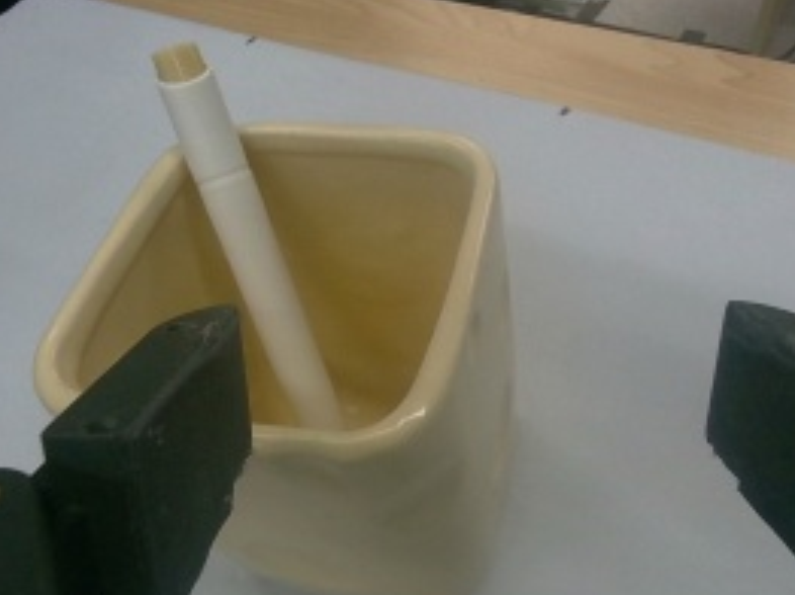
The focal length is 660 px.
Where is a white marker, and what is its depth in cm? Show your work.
Pixel: (186, 80)
Edges: (226, 248), (272, 230)
Span in pixels = sqrt((272 - 226)^2 + (248 - 230)^2) = 49 px
True span: about 1.1 cm
Distance = focal length * true span / span in pixels = 660 * 1.1 / 49 = 14.8 cm
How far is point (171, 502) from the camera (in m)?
0.07
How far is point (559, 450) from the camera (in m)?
0.22
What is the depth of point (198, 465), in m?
0.08
